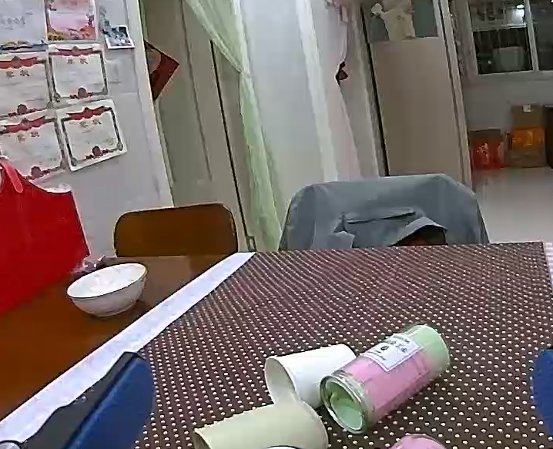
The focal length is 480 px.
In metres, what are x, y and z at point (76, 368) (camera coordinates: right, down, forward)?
(-0.313, 0.218, 0.663)

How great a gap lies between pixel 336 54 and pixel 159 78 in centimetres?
111.2

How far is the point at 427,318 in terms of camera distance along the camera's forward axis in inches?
24.91

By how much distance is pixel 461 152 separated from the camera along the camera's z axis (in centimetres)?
379.6

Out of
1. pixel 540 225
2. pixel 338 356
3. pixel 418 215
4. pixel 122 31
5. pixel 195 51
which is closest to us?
pixel 338 356

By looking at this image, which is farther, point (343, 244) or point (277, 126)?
point (277, 126)

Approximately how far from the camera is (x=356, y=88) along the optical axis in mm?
3366

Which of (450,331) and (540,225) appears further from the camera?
(540,225)

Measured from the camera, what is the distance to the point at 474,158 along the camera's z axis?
176.45 inches

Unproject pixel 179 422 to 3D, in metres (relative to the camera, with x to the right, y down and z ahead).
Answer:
(-0.118, 0.228, 0.513)

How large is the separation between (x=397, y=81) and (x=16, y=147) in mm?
3298

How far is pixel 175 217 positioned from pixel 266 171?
1.39 meters

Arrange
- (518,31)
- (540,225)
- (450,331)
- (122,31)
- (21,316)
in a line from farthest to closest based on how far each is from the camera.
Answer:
(518,31), (540,225), (122,31), (21,316), (450,331)

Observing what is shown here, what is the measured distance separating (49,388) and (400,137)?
148.70 inches

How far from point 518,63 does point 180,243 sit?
452.3 cm

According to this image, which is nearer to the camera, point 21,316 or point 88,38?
point 21,316

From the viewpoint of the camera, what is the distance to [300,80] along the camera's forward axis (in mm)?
2541

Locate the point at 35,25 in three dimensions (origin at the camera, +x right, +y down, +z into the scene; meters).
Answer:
(-0.795, -0.621, 1.290)

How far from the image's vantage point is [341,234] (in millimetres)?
1171

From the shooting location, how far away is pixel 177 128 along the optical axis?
267.9 cm

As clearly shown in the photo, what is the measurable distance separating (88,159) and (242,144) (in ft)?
4.17

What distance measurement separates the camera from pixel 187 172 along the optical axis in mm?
2746

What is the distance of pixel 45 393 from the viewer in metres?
0.60
